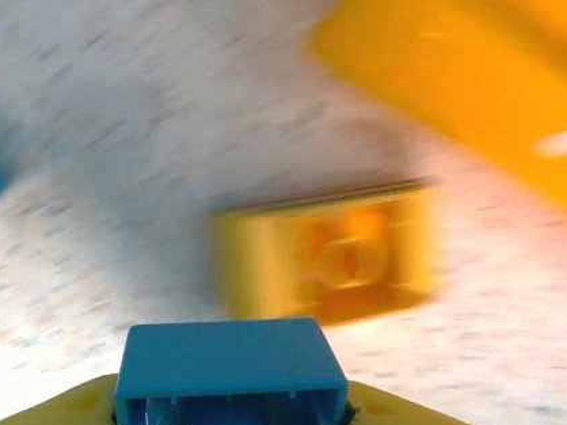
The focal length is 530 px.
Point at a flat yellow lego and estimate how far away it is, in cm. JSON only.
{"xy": [335, 251], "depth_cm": 13.1}
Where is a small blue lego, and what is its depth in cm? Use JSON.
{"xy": [233, 409], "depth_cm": 8.0}
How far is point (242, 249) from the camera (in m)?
0.130
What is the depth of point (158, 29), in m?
0.133
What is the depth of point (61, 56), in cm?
12.9
